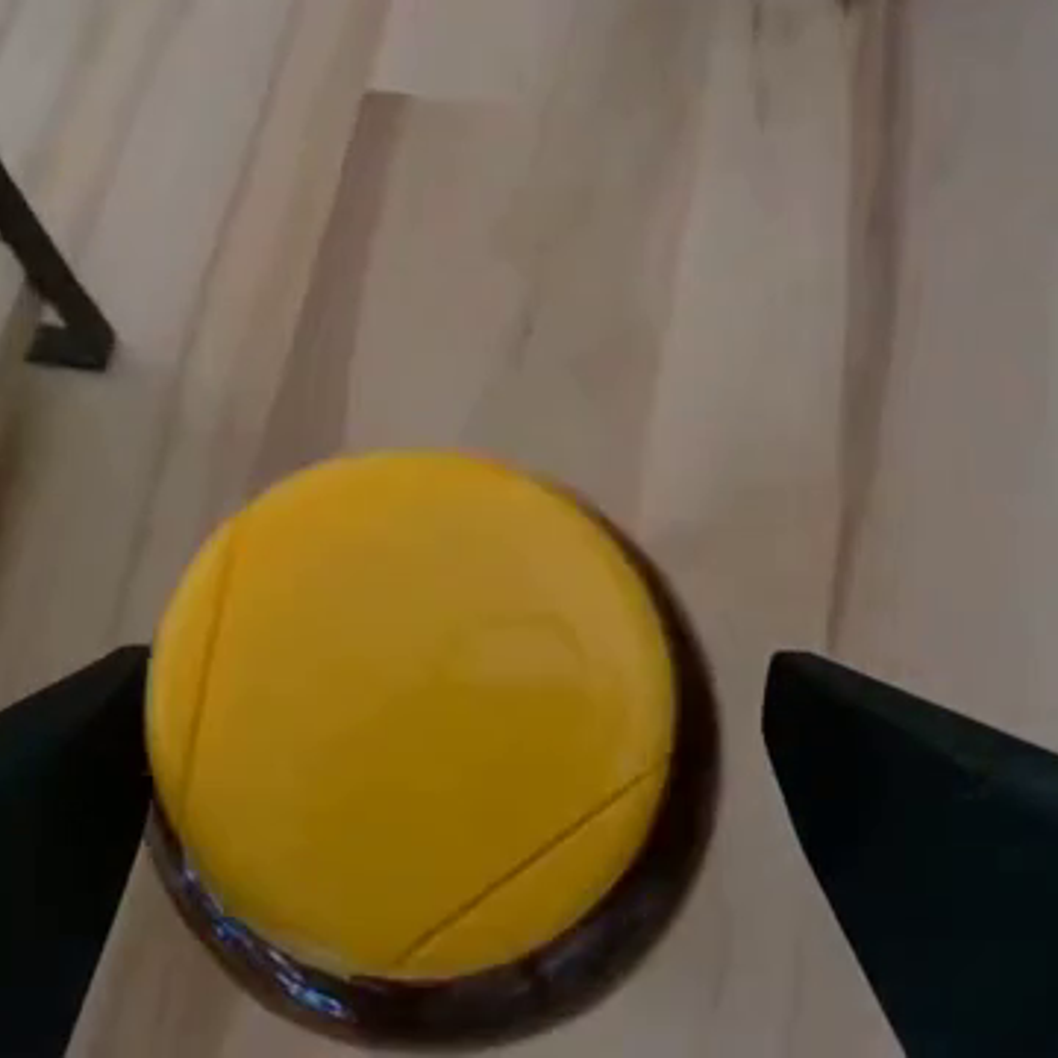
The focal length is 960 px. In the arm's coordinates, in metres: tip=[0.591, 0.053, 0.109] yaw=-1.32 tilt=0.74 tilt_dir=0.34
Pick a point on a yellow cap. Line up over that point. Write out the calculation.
Yellow cap: pixel (409, 680)
Spot straight below the gripper: (482, 703)
Error right in the image ≈ -0.006 m
Error up in the image ≈ -0.004 m
Image right, in the arm's axes = (cos(yaw), sin(yaw)) = (cos(-1.32), sin(-1.32)) = (0.248, -0.969)
Image up, in the arm's axes = (-sin(yaw), cos(yaw)) = (0.969, 0.248)
Move = error right × image right + error up × image up = -0.006 × (0.248, -0.969) + (-0.004) × (0.969, 0.248) = (-0.005, 0.005) m
Target = tip + move = (0.591, 0.053) + (-0.005, 0.005) = (0.586, 0.058) m
Distance to move = √((-0.005)² + 0.005²) = 0.007 m
Already lined up (within 0.02 m)? 0.007 < 0.02, so yes
